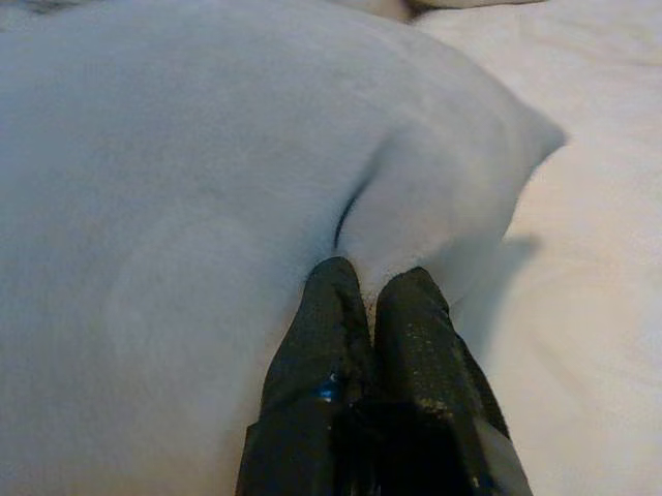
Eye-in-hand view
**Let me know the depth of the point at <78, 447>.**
79 mm

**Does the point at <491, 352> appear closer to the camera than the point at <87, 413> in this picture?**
Nope

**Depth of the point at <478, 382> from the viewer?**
64 mm

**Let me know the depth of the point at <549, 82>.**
610 mm

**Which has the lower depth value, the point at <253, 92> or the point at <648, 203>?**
The point at <253, 92>

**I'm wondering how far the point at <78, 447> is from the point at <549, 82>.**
703 mm

